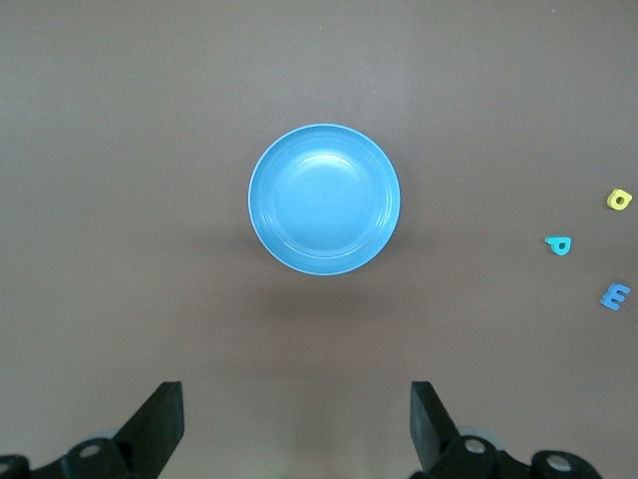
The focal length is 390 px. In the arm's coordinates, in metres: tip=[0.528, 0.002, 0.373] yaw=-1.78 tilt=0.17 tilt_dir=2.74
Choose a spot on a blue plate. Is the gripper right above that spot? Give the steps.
Blue plate: at (324, 197)
Going straight down, the gripper lands at: (323, 218)
Gap right in the picture ≈ 0.002 m
Gap up in the picture ≈ 0.029 m
Picture right, in the arm's axes = (cos(yaw), sin(yaw)) = (cos(-1.78), sin(-1.78)) = (-0.208, -0.978)
Picture up, in the arm's axes = (-sin(yaw), cos(yaw)) = (0.978, -0.208)
Move = gap right × picture right + gap up × picture up = 0.002 × (-0.208, -0.978) + 0.029 × (0.978, -0.208) = (0.028, -0.008) m
Goal = tip + move = (0.528, 0.002) + (0.028, -0.008) = (0.556, -0.006) m
Distance to move = √(0.028² + (-0.008)²) = 0.029 m
Lined up (within 0.02 m)? 0.029 ≥ 0.02, so no
